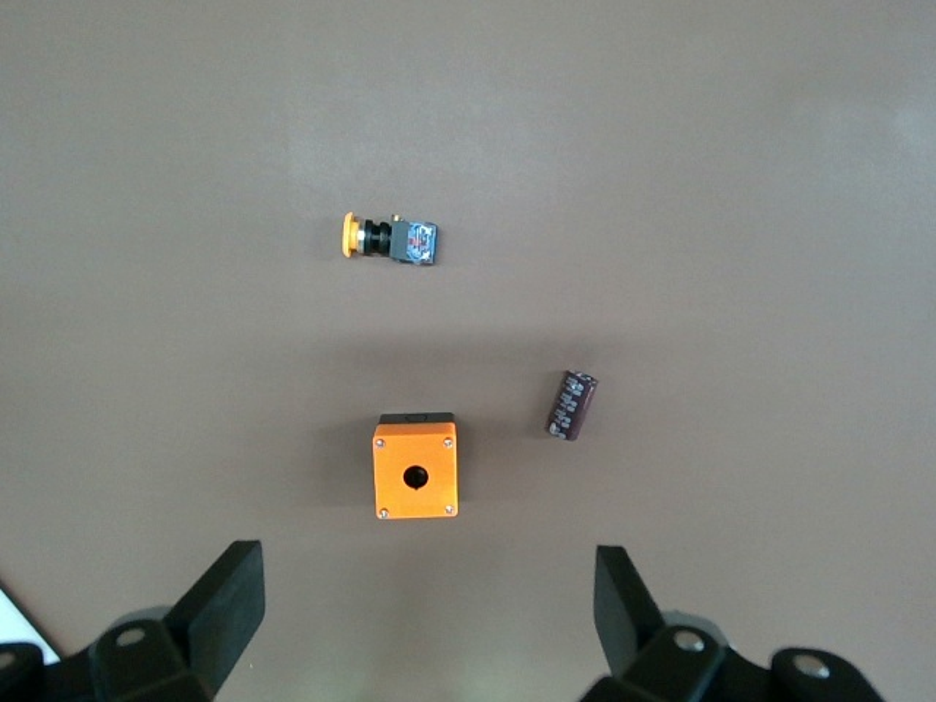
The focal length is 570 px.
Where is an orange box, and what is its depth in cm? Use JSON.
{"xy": [414, 445], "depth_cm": 48.9}
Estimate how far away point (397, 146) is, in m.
0.494
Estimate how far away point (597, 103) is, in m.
0.495
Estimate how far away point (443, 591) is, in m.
0.588
